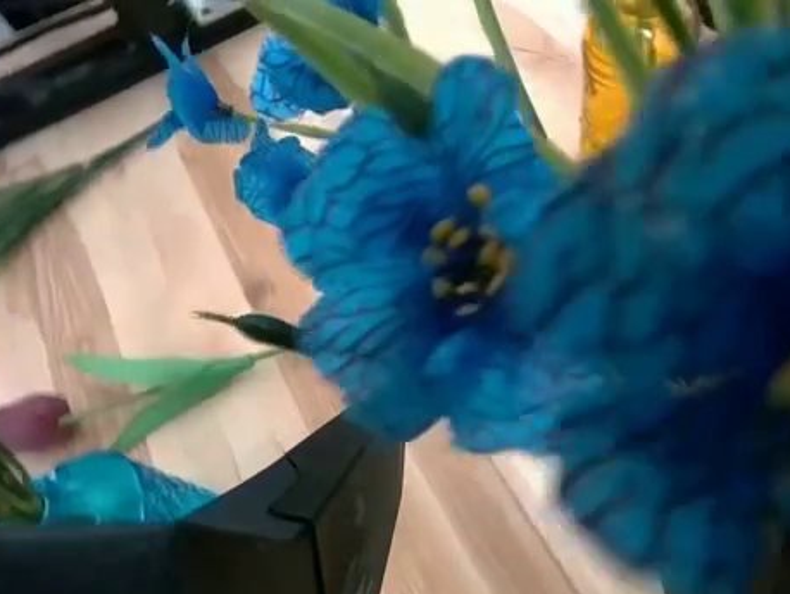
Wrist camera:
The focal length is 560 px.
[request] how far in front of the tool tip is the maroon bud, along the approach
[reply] 18.3 cm
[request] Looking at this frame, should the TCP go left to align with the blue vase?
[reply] yes
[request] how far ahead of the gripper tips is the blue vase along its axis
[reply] 8.9 cm
